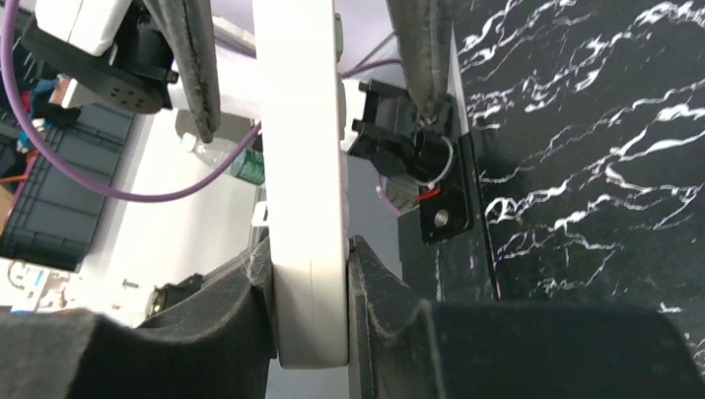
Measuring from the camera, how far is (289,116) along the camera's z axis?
0.106 metres

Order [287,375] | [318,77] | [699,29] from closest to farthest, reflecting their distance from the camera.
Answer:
1. [318,77]
2. [699,29]
3. [287,375]

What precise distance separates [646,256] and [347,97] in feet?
0.978

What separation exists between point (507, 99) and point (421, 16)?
0.422m

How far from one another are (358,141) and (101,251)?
1931 mm

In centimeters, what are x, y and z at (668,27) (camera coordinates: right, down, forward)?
(27.8, -15.2, 38.1)

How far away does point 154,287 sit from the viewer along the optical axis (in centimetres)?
101.7

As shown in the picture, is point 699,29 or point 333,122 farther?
point 699,29

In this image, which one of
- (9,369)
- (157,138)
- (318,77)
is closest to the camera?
(9,369)

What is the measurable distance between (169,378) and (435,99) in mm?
94

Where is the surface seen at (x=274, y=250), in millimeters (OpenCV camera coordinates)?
(-21, 13, 112)

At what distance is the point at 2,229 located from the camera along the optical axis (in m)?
1.913

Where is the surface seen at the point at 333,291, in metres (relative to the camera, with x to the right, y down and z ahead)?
(-0.005, 0.024, 0.114)

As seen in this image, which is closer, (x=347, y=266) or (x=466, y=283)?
(x=347, y=266)

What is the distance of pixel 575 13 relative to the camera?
46.2 cm

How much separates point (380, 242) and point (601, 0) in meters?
0.374

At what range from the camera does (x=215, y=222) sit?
6.980 ft

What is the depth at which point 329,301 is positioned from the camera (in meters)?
0.114

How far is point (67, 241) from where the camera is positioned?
1.879 m

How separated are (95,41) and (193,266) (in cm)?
179.4

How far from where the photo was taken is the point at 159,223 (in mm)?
1966

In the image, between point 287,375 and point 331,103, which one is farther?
point 287,375

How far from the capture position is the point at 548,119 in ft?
1.457
